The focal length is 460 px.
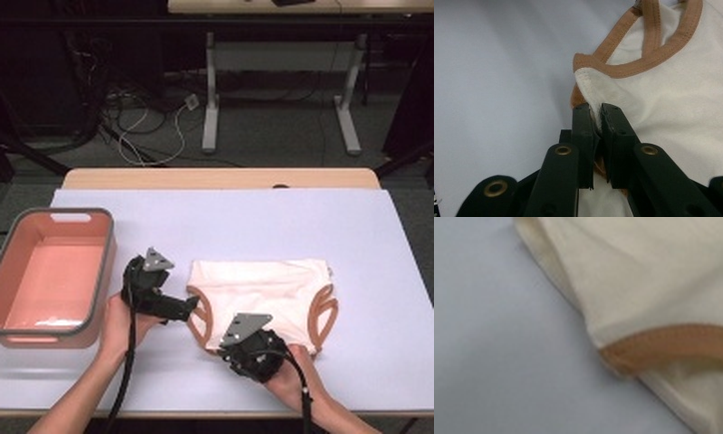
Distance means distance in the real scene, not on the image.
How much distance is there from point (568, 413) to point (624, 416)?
17 millimetres

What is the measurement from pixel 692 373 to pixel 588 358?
34 millimetres

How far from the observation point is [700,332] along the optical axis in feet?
0.455

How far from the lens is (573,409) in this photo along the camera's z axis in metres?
0.144

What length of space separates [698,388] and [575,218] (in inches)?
3.23

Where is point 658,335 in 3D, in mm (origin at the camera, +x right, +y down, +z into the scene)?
(25, 3, 140)

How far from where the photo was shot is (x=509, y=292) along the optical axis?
0.166 metres

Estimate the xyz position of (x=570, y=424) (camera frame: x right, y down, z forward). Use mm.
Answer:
(-2, 31, 142)

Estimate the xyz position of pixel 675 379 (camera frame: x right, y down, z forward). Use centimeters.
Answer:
(3.1, 1.7, 14.4)

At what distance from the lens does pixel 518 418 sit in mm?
144

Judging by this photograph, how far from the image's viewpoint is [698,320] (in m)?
0.158

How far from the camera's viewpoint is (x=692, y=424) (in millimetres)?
141

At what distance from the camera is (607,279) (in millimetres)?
167

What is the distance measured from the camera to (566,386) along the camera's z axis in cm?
14.8

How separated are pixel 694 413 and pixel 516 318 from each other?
0.068 meters

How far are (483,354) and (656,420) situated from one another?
2.36 inches

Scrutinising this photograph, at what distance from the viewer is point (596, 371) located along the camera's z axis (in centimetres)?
15.1
